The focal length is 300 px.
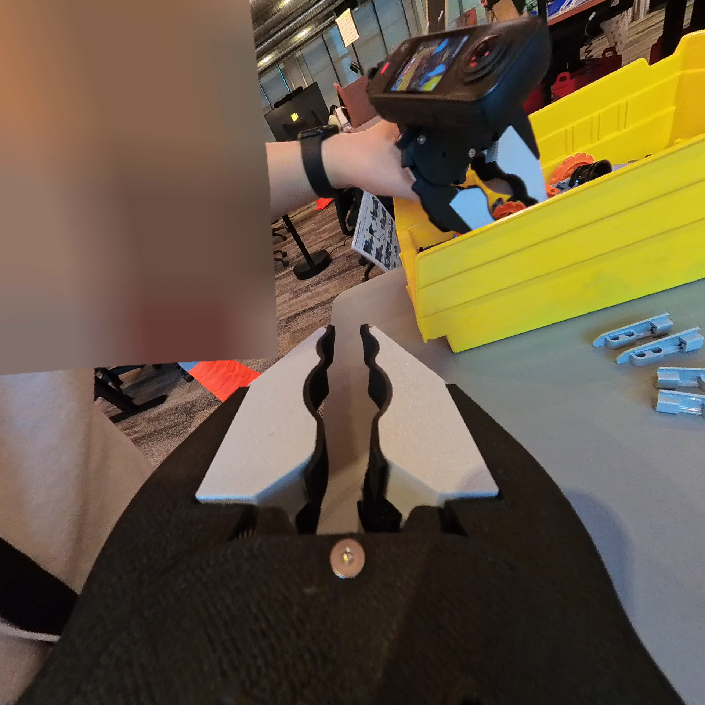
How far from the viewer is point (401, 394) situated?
0.091 meters

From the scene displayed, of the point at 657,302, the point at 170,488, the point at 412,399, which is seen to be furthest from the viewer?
the point at 657,302

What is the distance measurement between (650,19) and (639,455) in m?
6.665

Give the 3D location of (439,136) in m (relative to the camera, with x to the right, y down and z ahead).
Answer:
(0.063, -0.157, 0.214)

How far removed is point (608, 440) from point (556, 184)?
0.272 metres

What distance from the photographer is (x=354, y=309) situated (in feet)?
1.263

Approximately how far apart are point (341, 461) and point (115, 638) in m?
0.189

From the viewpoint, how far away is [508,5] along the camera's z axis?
2.916 meters

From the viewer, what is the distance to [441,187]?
234 mm

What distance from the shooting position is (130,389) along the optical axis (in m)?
2.578

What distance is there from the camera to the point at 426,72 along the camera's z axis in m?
0.164

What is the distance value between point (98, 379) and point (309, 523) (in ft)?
8.038

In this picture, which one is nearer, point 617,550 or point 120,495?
point 617,550

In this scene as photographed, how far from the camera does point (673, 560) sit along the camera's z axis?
0.390 feet

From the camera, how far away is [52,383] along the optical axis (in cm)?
20.9

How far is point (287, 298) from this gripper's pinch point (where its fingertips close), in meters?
2.504

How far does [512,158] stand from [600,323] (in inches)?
5.71

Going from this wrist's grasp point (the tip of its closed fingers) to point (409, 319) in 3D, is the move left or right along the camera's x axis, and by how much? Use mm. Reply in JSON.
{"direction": "right", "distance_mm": 63}

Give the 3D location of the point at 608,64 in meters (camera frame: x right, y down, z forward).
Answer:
(2.160, -2.430, 2.495)

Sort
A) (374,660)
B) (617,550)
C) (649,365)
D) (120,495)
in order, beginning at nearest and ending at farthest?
1. (374,660)
2. (617,550)
3. (649,365)
4. (120,495)

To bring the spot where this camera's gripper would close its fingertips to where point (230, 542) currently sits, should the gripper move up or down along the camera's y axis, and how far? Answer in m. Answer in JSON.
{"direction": "down", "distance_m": 0.049}

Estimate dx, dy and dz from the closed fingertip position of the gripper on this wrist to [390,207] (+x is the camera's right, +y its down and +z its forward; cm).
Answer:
(21.9, -82.5, 155.4)

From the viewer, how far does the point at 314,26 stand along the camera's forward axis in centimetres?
499.5

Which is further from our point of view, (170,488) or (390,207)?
(390,207)

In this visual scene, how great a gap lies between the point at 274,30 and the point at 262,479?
724.3 centimetres

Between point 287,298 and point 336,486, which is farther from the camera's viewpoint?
point 287,298

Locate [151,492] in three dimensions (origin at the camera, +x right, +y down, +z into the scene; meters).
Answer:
(-0.044, 0.031, 0.065)
